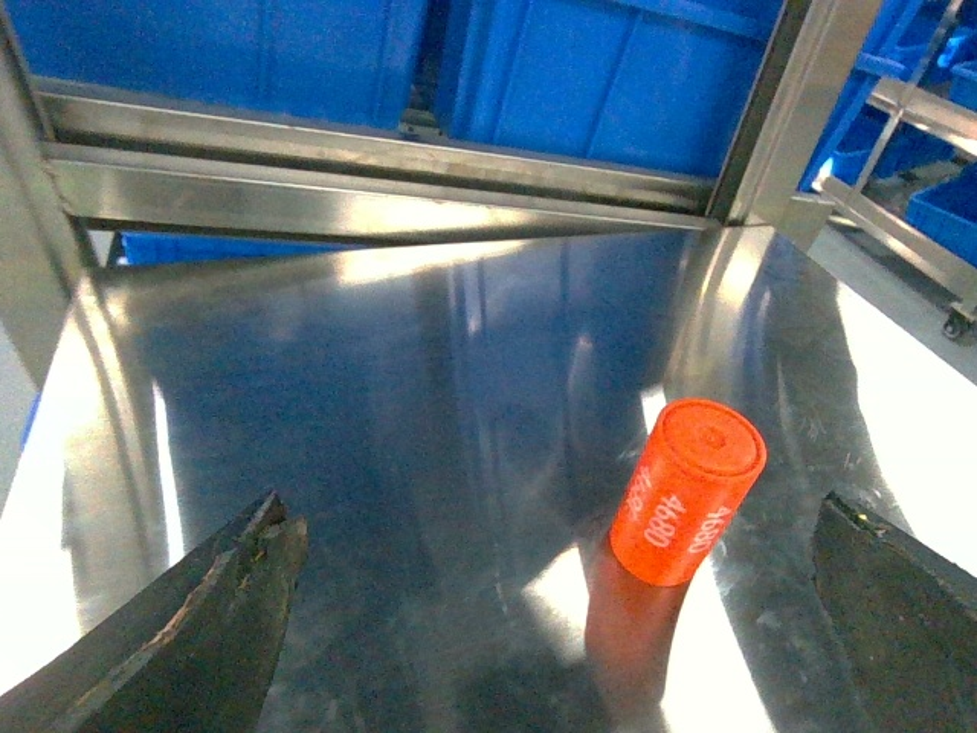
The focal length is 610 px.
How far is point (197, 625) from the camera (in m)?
0.072
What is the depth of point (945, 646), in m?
0.074
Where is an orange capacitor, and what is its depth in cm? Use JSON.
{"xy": [704, 457], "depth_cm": 25.0}
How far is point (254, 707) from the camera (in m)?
0.088
